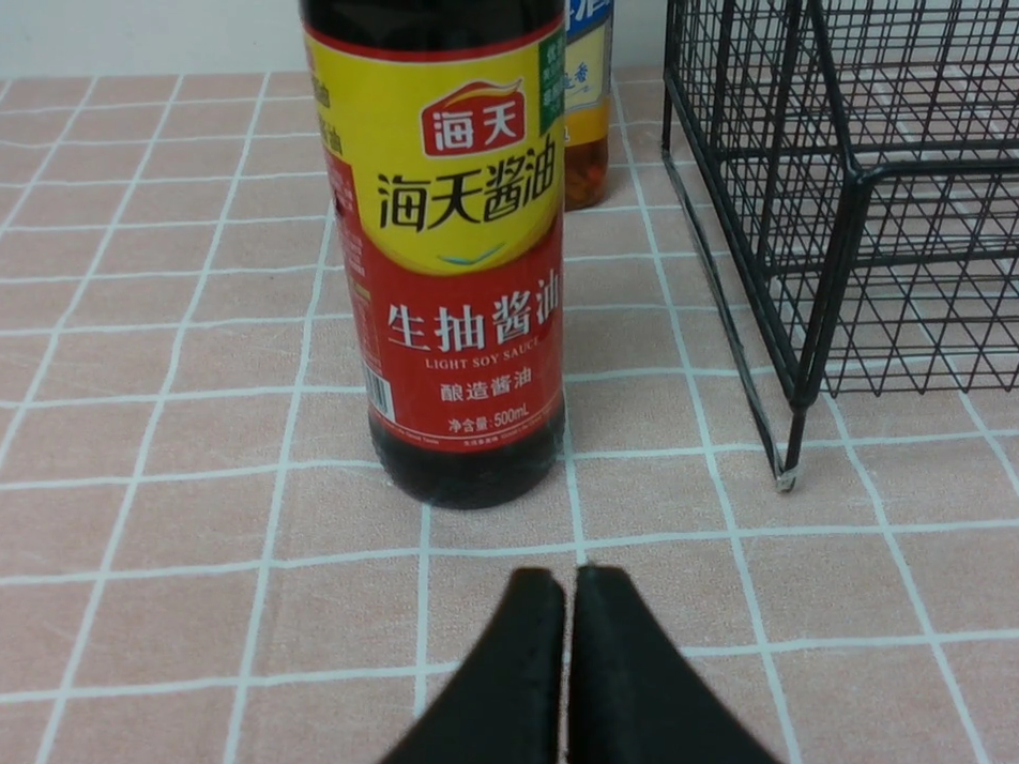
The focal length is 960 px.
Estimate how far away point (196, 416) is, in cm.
34.4
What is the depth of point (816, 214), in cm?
41.6
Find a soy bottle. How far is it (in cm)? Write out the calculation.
Pixel: (453, 247)
Opposite edges: (343, 254), (561, 254)
Apparent size = 561 - 343 = 218 px
Actual size ≈ 5.6 cm
Depth = focal length × actual size / apparent size = 960 × 5.6 / 218 = 24.7 cm
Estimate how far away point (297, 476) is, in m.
0.32
